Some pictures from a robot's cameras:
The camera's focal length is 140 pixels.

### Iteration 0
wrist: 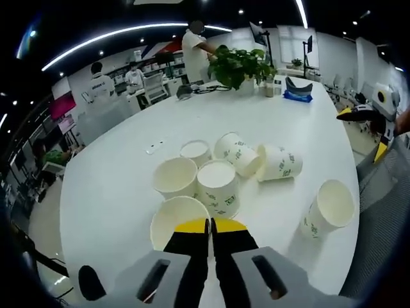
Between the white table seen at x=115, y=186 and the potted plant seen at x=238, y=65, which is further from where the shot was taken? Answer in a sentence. Between the white table seen at x=115, y=186 and the potted plant seen at x=238, y=65, the one that lies farther from the camera is the potted plant.

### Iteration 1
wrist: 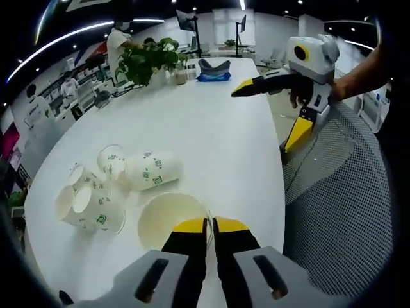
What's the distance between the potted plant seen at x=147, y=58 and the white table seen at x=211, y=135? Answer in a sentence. The real-world distance between the potted plant seen at x=147, y=58 and the white table seen at x=211, y=135 is approximately 52.2 centimeters.
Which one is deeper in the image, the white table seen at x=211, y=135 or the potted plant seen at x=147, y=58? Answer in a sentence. Seen from the camera, of the potted plant seen at x=147, y=58 and the white table seen at x=211, y=135 the further one is the potted plant.
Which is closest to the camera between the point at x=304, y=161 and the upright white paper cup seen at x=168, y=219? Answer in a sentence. In the comparison between the point at x=304, y=161 and the upright white paper cup seen at x=168, y=219, the closer to the camera is the upright white paper cup seen at x=168, y=219.

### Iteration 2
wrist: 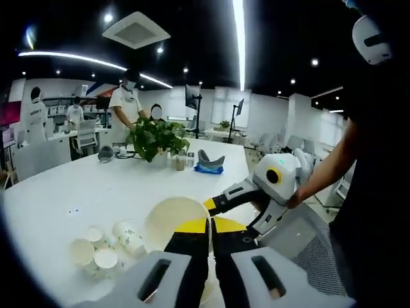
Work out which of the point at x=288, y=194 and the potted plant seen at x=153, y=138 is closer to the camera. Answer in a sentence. Of the point at x=288, y=194 and the potted plant seen at x=153, y=138, the one in front from the camera's view is the point at x=288, y=194.
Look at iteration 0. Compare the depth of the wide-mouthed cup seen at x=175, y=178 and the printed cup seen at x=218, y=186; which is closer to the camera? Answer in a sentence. Of the two, the wide-mouthed cup seen at x=175, y=178 and the printed cup seen at x=218, y=186, the one nearest the camera is the printed cup.

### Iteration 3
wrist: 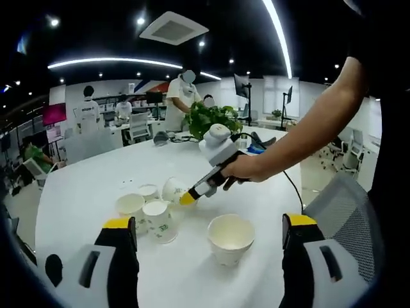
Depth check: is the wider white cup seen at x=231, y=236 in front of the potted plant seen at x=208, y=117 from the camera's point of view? Yes.
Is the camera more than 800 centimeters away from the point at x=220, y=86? No.
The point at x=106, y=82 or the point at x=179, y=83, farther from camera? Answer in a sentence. Between the point at x=106, y=82 and the point at x=179, y=83, the one lying at greater depth is the point at x=106, y=82.
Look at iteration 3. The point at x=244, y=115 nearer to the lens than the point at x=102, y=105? Yes.

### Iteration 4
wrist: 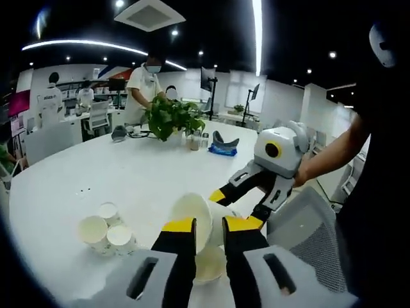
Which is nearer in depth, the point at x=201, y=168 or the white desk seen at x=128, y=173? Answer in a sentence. In the comparison between the point at x=201, y=168 and the white desk seen at x=128, y=173, the closer to the camera is the white desk seen at x=128, y=173.
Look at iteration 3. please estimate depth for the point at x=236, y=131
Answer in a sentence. The estimated depth of the point at x=236, y=131 from the camera is 84.8 centimeters.

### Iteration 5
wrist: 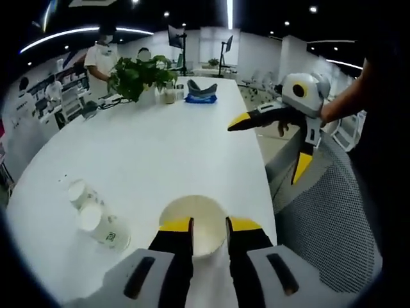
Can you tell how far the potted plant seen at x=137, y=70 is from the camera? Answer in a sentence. From the lens, the potted plant seen at x=137, y=70 is about 50.8 centimeters away.
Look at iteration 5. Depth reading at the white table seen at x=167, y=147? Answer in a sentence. From where the picture was taken, the white table seen at x=167, y=147 is about 39.4 centimeters away.
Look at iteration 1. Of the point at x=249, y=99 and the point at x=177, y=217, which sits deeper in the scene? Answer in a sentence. Between the point at x=249, y=99 and the point at x=177, y=217, the one lying at greater depth is the point at x=249, y=99.
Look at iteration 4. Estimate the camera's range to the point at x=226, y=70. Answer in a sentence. The camera is separated from the point at x=226, y=70 by 519.4 centimeters.
